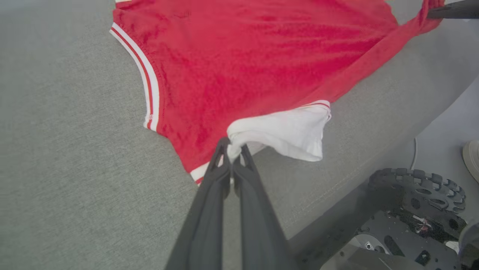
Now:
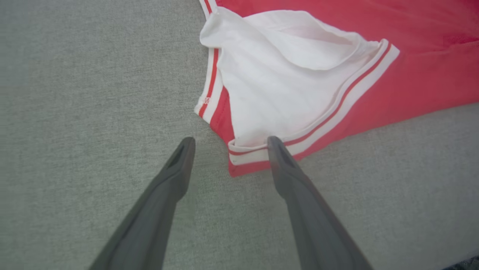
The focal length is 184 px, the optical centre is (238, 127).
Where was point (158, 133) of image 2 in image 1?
[123, 150]
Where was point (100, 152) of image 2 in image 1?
[82, 176]
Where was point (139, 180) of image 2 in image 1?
[118, 186]
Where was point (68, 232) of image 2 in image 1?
[74, 242]
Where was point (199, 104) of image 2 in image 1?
[146, 120]
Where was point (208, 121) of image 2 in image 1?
[154, 130]
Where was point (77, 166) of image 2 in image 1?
[67, 193]
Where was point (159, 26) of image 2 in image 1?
[101, 76]
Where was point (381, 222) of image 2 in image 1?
[291, 159]
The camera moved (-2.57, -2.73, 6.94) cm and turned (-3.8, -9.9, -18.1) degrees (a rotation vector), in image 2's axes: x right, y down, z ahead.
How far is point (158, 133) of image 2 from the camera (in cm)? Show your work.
Match in image 1: (123, 150)
Lens distortion: small
Corrected for the turn = (123, 150) rotated by (3.8, 9.9, 18.1) degrees = (163, 108)
Disparity in y = 108 - 133 = -25 px
Pixels from centre = 108 - 127 = -19 px
Depth = (focal length * move down - pixels from centre * move ahead) / disparity = (184 * (-2.73) - (-19) * 6.94) / (-25) = (-502.32 - (-131.86)) / (-25) = -370.46 / (-25) = 14.8 cm
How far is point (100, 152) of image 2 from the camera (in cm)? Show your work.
Match in image 1: (82, 176)
Lens distortion: too large to triangulate
Depth by eye ~ 13.6 cm
